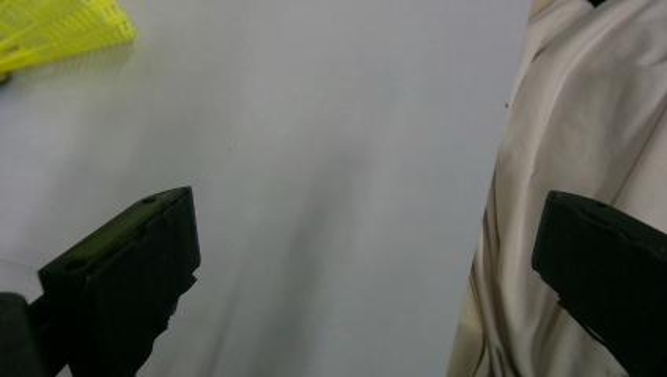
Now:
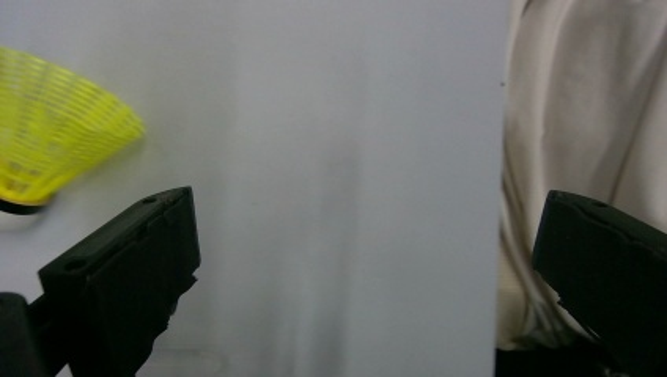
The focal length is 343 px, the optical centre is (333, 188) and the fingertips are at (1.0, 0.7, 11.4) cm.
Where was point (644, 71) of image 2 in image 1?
[639, 129]
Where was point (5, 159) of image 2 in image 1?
out of view
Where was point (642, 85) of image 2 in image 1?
[635, 142]
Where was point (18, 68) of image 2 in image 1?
out of view
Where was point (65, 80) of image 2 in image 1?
out of view
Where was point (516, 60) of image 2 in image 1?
[521, 96]
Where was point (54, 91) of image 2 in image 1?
out of view
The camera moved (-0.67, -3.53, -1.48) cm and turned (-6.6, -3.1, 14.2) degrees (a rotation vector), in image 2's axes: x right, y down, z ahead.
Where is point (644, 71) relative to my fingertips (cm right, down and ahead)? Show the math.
Same point in image 1: (639, 129)
Lens distortion: small
Without the rotation = (639, 129) rotated by (6.6, 3.1, -14.2) degrees = (656, 0)
Disparity in y = 0 - 71 = -71 px
Pixels from centre = 0 - 188 = -188 px
Depth = (focal length * move down - pixels from centre * move ahead) / disparity = (343 * (-3.53) - (-188) * (-1.48)) / (-71) = (-1210.79 - 278.24) / (-71) = -1489.03 / (-71) = 21.0 cm
Right of the camera ~ 19.2 cm
Down from the camera ~ -7.3 cm
From the fingertips = (right, down, depth) - fingertips = (19.2, -7.3, 21.0) - (1.0, 0.7, 11.4) = (18.2, -8.0, 9.6) cm
Between the fingers? no
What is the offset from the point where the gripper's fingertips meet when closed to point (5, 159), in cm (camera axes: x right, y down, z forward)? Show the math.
Same point in image 1: out of view, so can't triangulate
Depth ~ 15.1 cm
Right of the camera ~ -14.6 cm
Down from the camera ~ -1.3 cm
From the fingertips = (right, down, depth) - fingertips = (-14.6, -1.3, 15.1) - (1.0, 0.7, 11.4) = (-15.6, -2.0, 3.7) cm
Between the fingers? no
